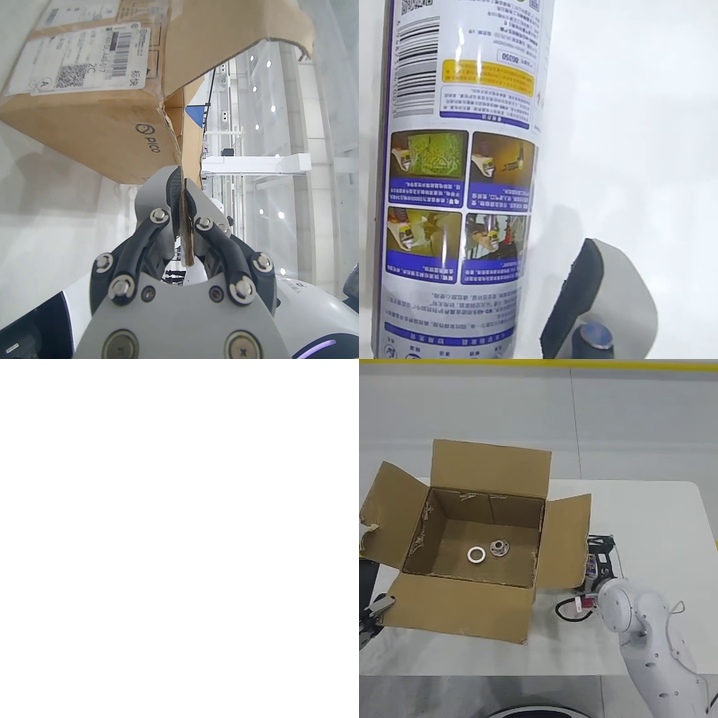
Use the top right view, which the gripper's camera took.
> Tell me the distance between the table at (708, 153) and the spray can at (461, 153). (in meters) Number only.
0.127
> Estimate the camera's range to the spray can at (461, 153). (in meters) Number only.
0.099
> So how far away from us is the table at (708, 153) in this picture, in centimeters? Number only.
17.3
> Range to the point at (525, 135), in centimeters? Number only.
11.3
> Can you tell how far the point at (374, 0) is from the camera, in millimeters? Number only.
162
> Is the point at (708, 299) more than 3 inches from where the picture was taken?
yes
